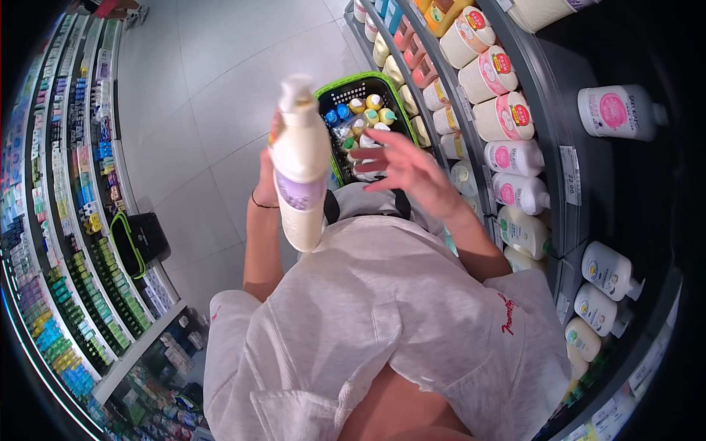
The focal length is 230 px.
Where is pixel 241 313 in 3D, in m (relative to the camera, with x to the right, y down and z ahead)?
(-0.136, 0.126, 0.262)

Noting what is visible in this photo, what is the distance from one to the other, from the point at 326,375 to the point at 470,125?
2.141 ft

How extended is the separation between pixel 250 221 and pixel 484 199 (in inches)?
24.70

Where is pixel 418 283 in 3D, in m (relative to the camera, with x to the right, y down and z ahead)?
(0.084, 0.071, 0.233)

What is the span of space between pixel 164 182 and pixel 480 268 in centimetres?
210.2

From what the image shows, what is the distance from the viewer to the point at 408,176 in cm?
21.8

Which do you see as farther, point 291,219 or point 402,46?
point 402,46

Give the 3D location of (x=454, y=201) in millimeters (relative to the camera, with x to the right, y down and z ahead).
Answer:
(134, -20, 247)

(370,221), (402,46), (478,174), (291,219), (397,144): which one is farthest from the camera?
(402,46)

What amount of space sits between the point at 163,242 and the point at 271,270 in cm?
189.7

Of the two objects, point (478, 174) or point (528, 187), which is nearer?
point (528, 187)

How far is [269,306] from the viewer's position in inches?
8.90

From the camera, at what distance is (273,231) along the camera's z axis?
36.6 cm

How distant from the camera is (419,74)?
699 millimetres

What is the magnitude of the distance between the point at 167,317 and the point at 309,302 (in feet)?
7.001

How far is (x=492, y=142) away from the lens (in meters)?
0.499

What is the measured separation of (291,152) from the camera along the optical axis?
0.193 metres

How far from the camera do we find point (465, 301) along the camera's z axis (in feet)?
0.642

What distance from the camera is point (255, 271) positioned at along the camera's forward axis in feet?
1.156

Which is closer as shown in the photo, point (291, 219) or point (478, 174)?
point (291, 219)

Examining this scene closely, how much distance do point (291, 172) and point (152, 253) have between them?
2.029 m

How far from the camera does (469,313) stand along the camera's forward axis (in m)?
0.186

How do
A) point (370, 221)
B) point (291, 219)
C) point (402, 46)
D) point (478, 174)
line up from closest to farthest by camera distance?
point (291, 219), point (370, 221), point (478, 174), point (402, 46)
